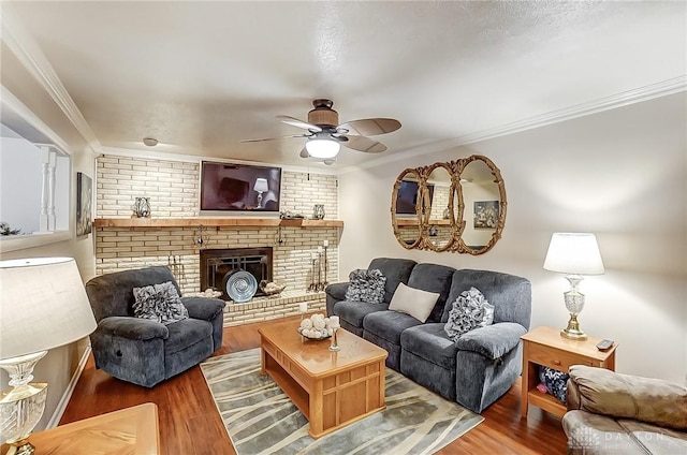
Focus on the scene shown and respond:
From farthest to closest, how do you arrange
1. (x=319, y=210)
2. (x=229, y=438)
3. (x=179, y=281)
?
1. (x=319, y=210)
2. (x=179, y=281)
3. (x=229, y=438)

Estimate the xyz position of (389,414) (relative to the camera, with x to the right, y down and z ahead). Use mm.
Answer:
(343, 1407, 2479)

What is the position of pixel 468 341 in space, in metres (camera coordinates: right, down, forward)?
(0.94, 0.86, 2.49)

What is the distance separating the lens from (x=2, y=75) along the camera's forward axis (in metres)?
1.57

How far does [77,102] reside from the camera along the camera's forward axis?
2.60m

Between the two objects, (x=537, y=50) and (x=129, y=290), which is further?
(x=129, y=290)

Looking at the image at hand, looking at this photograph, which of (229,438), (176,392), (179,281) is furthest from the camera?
(179,281)

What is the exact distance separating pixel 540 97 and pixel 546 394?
2228mm

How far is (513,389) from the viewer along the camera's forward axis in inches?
114

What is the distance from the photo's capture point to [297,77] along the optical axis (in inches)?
84.9

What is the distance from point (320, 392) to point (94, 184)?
377 cm

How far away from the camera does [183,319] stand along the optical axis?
3365 mm

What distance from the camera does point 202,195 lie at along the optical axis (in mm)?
4668

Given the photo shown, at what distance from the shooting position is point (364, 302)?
404 centimetres

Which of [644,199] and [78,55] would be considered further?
[644,199]

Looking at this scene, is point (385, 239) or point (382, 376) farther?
point (385, 239)

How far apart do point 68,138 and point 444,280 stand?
3.74 m

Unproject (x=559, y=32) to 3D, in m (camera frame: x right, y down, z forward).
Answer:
(1.09, -0.98, 1.66)

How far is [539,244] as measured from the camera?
3051 millimetres

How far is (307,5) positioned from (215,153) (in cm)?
352

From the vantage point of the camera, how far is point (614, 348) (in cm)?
227

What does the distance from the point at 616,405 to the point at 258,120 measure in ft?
10.5

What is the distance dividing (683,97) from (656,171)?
50 cm
